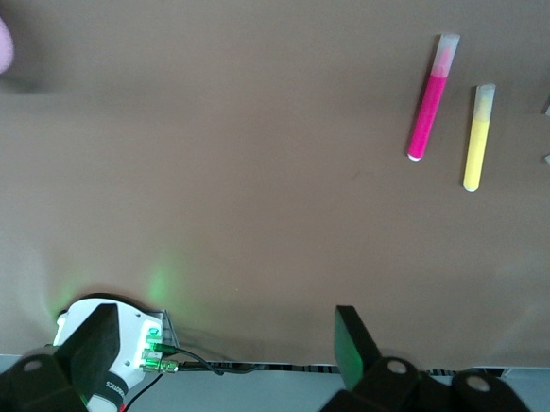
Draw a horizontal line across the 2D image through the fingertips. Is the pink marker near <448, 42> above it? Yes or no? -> Yes.
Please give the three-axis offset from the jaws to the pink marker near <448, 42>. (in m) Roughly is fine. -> right: 0.18, up: 0.18 and forward: 0.17
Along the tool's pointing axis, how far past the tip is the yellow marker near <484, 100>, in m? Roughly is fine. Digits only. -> 0.20
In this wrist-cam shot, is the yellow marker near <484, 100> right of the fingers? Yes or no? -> Yes.
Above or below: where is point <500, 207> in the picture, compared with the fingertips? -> Above.
